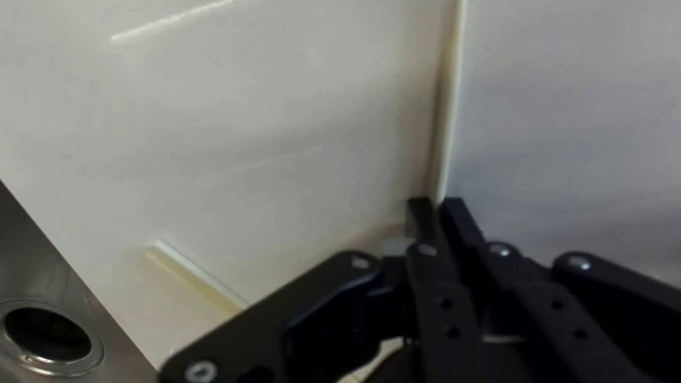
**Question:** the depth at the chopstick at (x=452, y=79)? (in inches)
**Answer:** Maybe 5.7 inches.

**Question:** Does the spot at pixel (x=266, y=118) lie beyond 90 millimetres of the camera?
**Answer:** Yes

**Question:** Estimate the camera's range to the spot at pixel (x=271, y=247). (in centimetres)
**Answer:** Its depth is about 18.6 centimetres.

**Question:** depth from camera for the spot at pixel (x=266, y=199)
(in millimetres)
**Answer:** Somewhere near 173 millimetres.

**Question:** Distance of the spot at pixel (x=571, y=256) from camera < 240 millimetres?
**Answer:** Yes

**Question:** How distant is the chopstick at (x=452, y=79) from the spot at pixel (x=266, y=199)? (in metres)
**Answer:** Somewhere around 0.076 metres.

